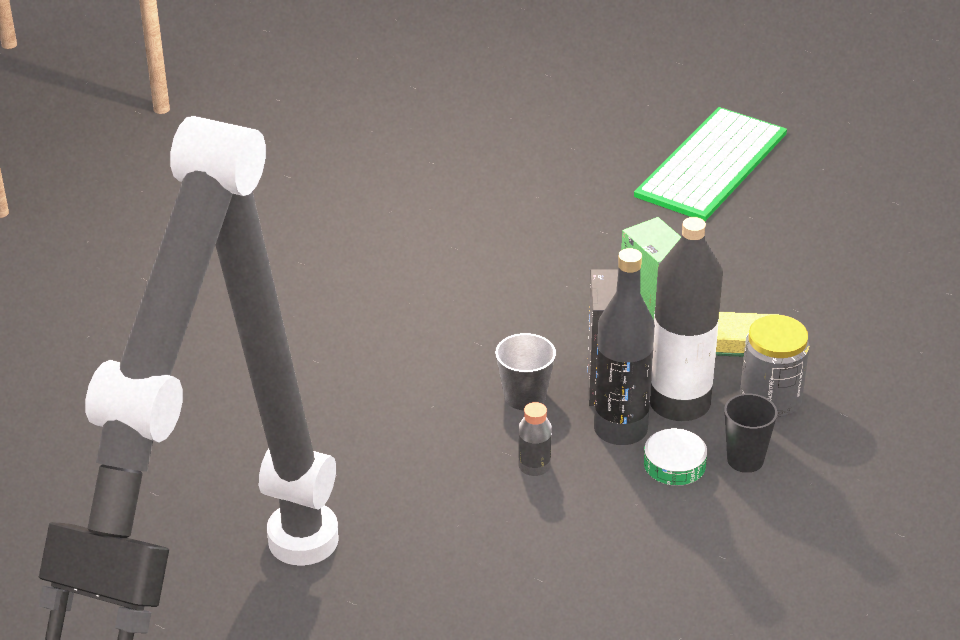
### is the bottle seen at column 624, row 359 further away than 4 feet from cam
Yes

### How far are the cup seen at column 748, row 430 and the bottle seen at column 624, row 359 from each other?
Roughly 0.6 feet

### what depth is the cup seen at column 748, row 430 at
Roughly 8.4 feet

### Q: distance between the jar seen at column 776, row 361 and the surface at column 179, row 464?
Roughly 2.7 feet

